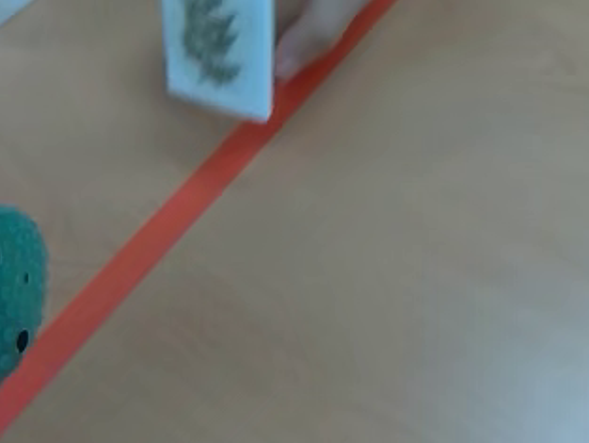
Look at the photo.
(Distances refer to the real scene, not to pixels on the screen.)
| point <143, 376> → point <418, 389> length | 4.8 inches |
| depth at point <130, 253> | 14.8 inches |
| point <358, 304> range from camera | 13.7 inches |
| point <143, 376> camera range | 13.4 inches |
